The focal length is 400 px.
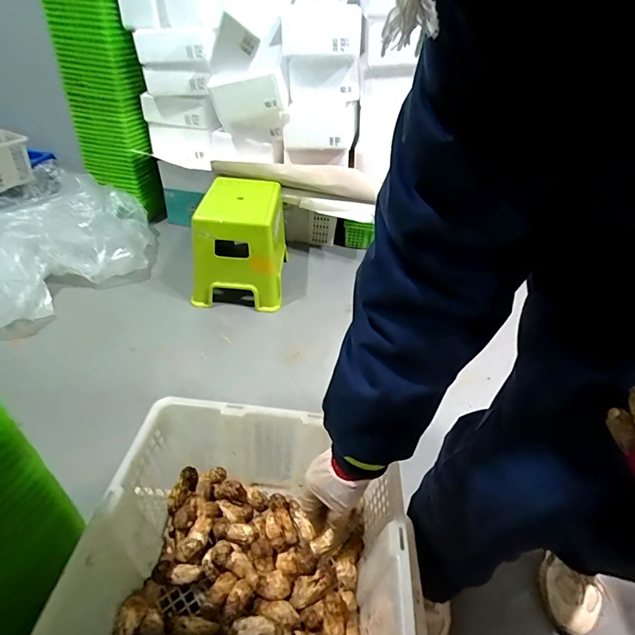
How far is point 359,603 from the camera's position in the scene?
20.74 inches

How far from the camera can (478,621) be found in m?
0.671

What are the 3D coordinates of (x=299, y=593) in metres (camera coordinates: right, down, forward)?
(-0.023, 0.359, 0.514)

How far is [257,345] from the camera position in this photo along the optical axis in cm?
114.3

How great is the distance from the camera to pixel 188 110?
1.260 metres

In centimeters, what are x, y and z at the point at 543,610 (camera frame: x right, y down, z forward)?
(39.3, 50.9, 68.8)

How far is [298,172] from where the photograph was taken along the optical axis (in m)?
1.267

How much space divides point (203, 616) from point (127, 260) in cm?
105.3

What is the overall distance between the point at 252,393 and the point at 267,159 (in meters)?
0.822

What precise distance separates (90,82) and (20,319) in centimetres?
67.7

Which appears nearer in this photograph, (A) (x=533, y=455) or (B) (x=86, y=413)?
(A) (x=533, y=455)

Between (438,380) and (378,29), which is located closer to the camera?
(438,380)

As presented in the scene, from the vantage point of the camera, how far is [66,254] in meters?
1.149

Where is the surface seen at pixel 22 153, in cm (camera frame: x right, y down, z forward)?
(-98.5, -54.6, 132.2)

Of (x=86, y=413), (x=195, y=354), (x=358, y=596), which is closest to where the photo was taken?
(x=358, y=596)

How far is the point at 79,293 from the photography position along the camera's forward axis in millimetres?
1161

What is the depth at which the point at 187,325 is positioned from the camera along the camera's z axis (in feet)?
3.831

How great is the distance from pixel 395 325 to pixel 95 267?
1144 millimetres

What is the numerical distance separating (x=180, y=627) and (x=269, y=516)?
16.8 cm

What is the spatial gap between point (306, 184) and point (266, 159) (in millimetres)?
202

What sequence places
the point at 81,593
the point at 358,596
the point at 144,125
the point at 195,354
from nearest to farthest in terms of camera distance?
the point at 81,593, the point at 358,596, the point at 195,354, the point at 144,125

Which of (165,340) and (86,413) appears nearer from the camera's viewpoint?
(86,413)

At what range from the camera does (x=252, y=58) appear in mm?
1064
